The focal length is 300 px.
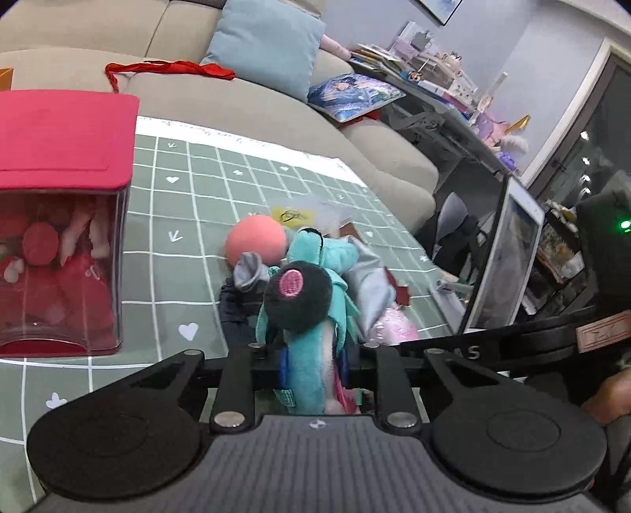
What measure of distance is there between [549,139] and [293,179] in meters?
1.990

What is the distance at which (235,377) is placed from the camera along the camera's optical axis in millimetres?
76

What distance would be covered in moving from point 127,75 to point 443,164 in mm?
1941

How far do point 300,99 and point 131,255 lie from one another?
39.83 inches

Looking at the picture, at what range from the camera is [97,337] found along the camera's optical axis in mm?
126

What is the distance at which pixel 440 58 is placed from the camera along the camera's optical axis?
1.268m

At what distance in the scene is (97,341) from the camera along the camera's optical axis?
0.127 m

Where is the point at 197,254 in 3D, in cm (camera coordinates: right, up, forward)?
(-10.0, 0.7, 23.6)

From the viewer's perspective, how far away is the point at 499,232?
27.7cm

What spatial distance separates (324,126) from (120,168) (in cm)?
87.3

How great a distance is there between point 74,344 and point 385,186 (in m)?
0.823

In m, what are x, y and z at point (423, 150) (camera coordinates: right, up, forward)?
(0.695, 0.727, 1.729)

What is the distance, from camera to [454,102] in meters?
0.960

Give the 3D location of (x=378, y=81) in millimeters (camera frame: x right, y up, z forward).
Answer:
(253, 734, 1012)

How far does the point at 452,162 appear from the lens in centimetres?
185.5

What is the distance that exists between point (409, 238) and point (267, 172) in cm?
26.5

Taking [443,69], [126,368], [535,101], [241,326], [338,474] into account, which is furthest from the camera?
[535,101]

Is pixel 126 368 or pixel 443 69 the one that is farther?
pixel 443 69

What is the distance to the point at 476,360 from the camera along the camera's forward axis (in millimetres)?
106

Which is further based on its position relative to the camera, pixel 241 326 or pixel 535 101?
pixel 535 101

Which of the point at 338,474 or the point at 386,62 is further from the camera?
the point at 386,62

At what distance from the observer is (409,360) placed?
9.5 centimetres

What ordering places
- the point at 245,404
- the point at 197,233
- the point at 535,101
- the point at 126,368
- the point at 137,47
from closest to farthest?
the point at 245,404
the point at 126,368
the point at 197,233
the point at 137,47
the point at 535,101
